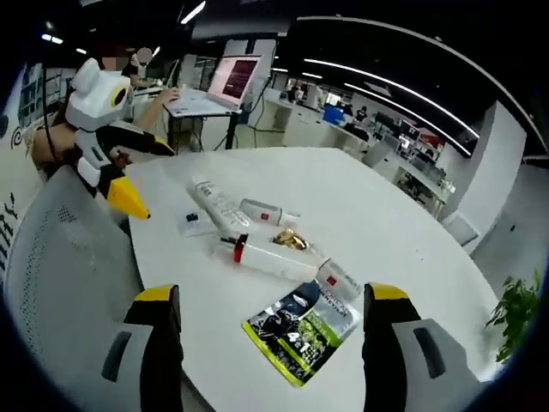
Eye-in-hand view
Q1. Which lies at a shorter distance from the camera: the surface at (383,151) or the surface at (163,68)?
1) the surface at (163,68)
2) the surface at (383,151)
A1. 2) the surface at (383,151)

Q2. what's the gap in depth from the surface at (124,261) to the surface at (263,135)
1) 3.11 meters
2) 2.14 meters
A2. 1) 3.11 meters

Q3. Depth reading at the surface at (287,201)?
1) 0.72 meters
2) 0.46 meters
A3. 2) 0.46 meters

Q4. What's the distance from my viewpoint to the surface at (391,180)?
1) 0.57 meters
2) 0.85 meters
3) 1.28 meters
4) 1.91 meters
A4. 4) 1.91 meters

